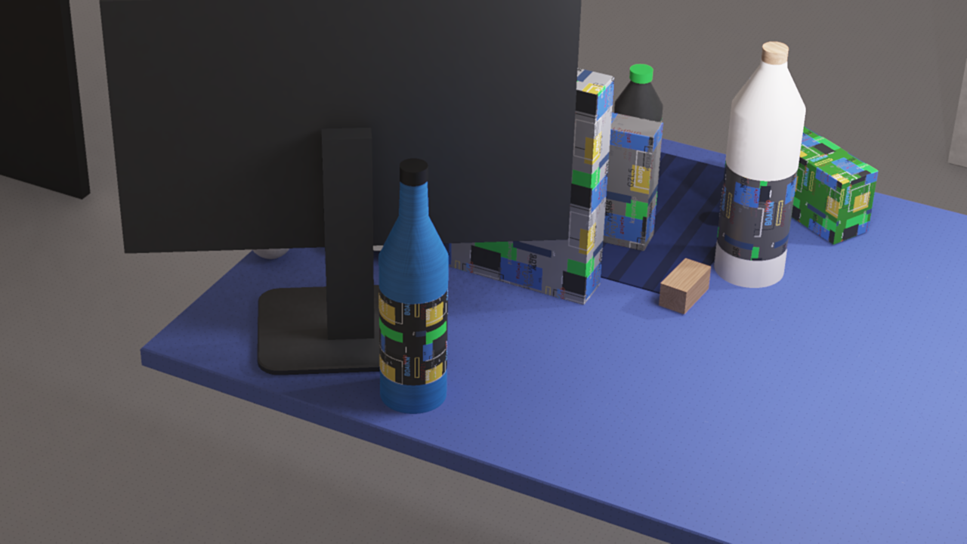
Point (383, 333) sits 2.06 m from the camera.
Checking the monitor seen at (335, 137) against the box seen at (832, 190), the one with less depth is the monitor.
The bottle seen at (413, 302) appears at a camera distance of 2.01 m.
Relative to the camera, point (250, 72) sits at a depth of 2.02 m.
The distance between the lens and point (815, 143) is 2.44 m.
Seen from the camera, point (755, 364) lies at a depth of 2.19 m.
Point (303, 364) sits 2.16 m from the camera.
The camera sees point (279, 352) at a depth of 2.17 m.
